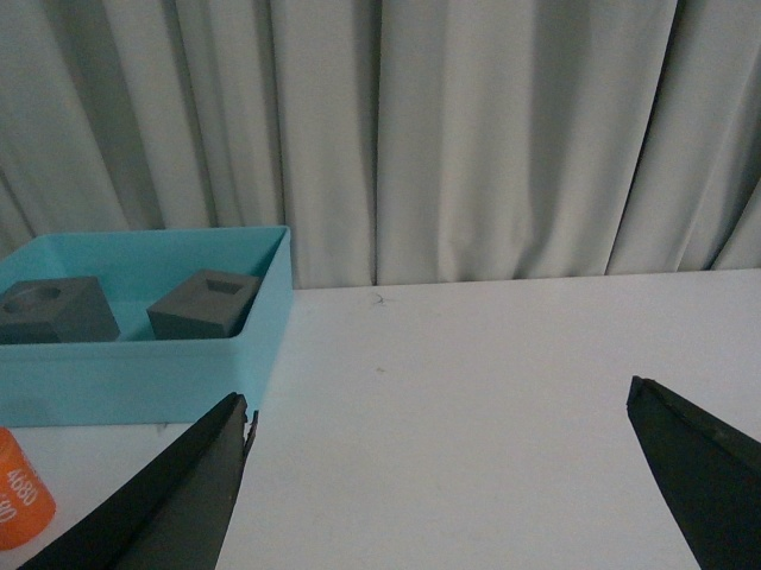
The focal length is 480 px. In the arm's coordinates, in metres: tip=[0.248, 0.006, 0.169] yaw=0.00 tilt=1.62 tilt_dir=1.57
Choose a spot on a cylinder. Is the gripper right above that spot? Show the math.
Cylinder: at (18, 492)
Where the gripper would land: below the picture
Error right in the picture: about -0.273 m
Error up in the picture: about 0.149 m
Picture right, in the arm's axes = (cos(yaw), sin(yaw)) = (cos(0.00), sin(0.00)) = (1.000, 0.000)
Picture up, in the arm's axes = (-sin(yaw), cos(yaw)) = (0.000, 1.000)
Move = error right * picture right + error up * picture up = -0.273 * (1.000, 0.000) + 0.149 * (0.000, 1.000) = (-0.273, 0.149) m
New position = tip + move = (0.248, 0.006) + (-0.273, 0.149) = (-0.025, 0.155) m
Length of the move = sqrt((-0.273)^2 + 0.149^2) = 0.311 m
Lined up (within 0.02 m)? 0.311 >= 0.02, so no
